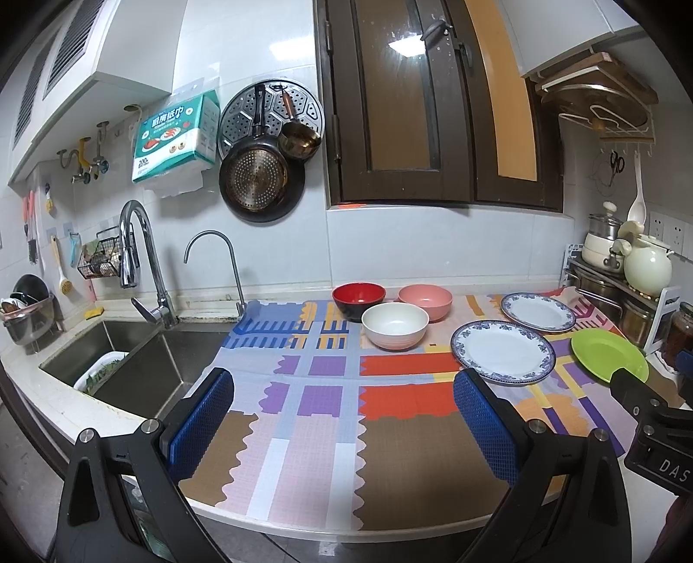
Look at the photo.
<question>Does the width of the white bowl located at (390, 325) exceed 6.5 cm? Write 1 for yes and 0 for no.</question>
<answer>1</answer>
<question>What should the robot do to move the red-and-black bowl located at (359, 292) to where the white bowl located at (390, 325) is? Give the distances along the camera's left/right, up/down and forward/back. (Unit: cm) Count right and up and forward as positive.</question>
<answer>[5.9, -7.0, -10.4]</answer>
